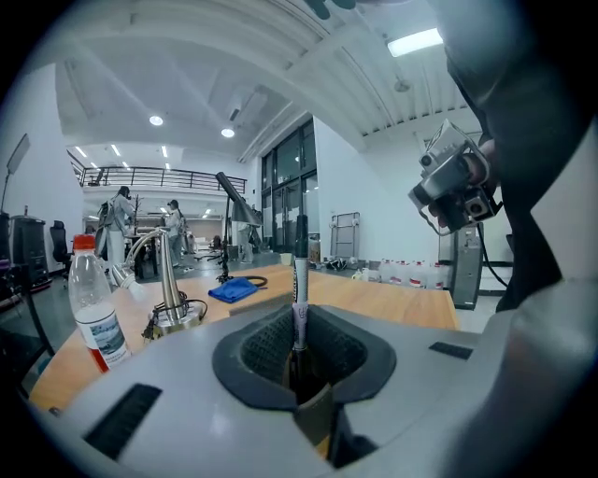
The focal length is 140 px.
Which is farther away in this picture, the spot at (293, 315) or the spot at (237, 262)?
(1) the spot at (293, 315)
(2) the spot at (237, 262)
(2) the spot at (237, 262)
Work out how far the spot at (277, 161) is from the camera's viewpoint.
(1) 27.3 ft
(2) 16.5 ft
(2) 16.5 ft
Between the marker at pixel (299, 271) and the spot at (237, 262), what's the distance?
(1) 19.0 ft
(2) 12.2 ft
(2) 12.2 ft
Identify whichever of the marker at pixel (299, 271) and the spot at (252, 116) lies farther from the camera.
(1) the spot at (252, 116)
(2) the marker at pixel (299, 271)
(1) the spot at (252, 116)
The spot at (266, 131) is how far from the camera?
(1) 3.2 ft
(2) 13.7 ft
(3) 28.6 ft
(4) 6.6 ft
(2) 13.7 ft
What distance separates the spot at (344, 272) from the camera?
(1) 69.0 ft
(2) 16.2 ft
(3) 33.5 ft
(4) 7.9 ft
(4) 7.9 ft
